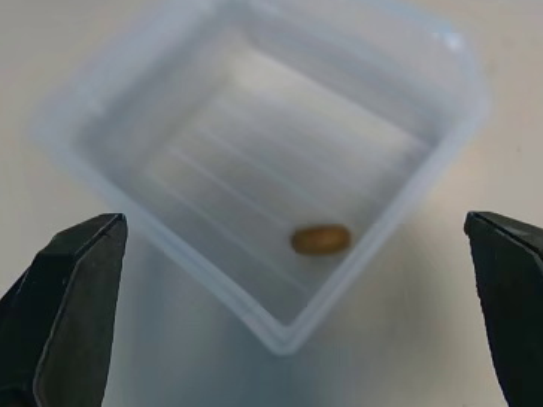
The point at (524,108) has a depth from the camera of 21.5 centimetres.
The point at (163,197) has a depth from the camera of 22.3 centimetres.
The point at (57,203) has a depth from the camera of 23.3 centimetres.
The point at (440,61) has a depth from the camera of 22.5 centimetres.
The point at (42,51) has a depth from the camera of 28.1 centimetres.
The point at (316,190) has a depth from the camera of 21.4 centimetres.
